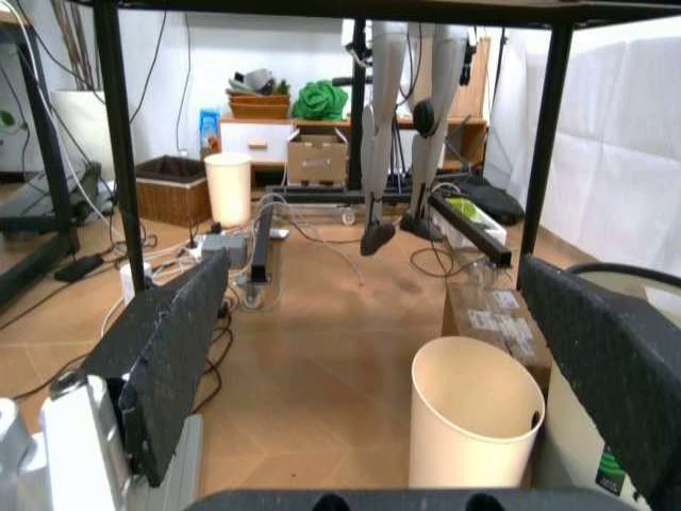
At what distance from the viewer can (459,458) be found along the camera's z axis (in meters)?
0.55

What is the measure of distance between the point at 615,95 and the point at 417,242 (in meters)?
0.95

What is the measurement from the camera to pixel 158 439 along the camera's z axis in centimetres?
6.3

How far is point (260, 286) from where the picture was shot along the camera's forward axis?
1.23 metres

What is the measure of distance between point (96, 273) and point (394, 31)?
4.461 feet

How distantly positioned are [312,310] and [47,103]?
1268mm

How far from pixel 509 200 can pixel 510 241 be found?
36.2 cm

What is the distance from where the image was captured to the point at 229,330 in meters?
1.16

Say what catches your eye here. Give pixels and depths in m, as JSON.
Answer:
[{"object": "cream round bin", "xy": [476, 409], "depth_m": 0.718}]

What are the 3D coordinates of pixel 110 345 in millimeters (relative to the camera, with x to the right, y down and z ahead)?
(-44, 13, 65)

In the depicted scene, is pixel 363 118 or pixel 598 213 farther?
pixel 598 213

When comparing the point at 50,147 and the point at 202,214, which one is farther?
the point at 202,214

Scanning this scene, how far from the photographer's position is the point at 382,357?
108.2cm

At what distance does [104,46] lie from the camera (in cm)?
76.3

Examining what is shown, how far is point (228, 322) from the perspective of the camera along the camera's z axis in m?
1.19

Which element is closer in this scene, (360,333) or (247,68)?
(360,333)

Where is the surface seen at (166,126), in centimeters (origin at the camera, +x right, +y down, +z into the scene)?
(-120.9, -67.2, 240.5)

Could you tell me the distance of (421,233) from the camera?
132.7 centimetres
